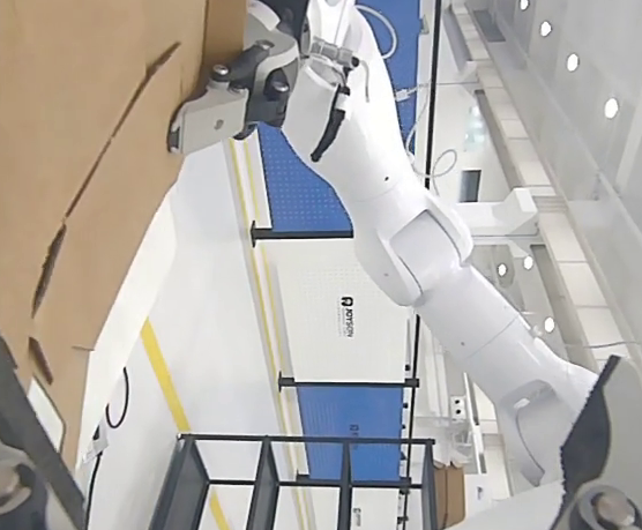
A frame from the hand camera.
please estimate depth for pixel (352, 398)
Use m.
3.976 m
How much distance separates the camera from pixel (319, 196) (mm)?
3371 mm
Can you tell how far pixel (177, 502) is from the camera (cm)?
209.7 cm
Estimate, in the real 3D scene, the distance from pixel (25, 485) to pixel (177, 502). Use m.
2.280 m
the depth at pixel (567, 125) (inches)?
252.9 in
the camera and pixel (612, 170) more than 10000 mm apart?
no
